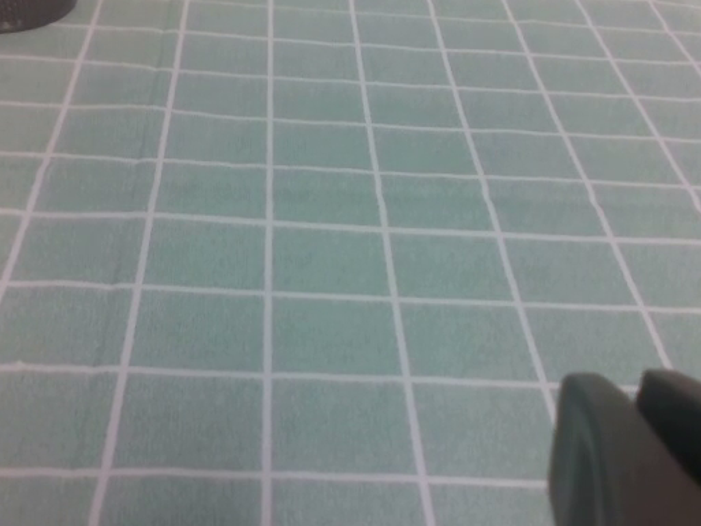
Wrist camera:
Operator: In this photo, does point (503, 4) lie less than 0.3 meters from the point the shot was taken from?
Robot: no
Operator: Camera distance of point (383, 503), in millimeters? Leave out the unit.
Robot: 252
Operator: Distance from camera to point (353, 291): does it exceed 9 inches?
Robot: yes
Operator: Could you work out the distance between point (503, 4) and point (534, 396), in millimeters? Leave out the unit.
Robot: 320
